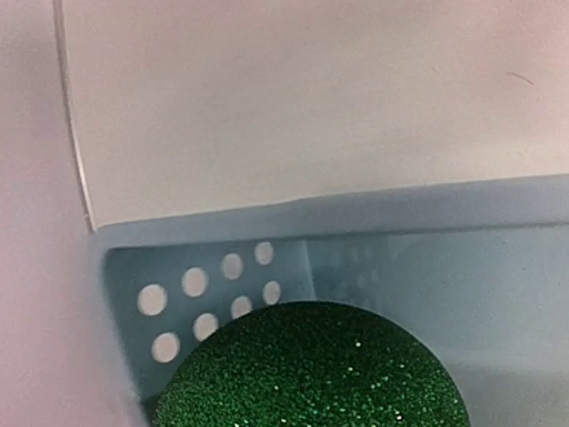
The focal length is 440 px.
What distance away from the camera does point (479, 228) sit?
0.13 metres

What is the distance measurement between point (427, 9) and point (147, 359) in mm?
135

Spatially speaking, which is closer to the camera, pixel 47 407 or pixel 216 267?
pixel 216 267

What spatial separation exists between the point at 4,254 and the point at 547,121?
318mm

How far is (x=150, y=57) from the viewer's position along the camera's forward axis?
0.689 feet

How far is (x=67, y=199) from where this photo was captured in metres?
0.31

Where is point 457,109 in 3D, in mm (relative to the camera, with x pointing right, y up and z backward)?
(53, 33, -127)

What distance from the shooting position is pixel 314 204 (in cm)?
16.5

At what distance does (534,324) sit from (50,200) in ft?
1.02

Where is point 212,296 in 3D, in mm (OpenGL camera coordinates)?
(-23, -25, -134)

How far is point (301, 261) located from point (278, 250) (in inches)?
0.54

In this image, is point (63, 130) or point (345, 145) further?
point (63, 130)

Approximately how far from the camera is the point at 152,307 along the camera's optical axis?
118 millimetres

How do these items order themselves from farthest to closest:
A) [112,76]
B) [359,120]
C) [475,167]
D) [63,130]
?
[63,130] → [112,76] → [359,120] → [475,167]

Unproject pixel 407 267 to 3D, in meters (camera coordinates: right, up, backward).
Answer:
(0.042, -0.018, -0.145)

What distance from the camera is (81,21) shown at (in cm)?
24.6

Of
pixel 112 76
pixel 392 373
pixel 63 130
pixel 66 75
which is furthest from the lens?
pixel 63 130

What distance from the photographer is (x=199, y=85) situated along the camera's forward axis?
19.2 cm

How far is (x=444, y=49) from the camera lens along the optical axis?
0.12 meters

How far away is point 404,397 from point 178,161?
6.51 inches

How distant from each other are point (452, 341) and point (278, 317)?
0.265 ft

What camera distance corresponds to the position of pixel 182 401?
0.08 m
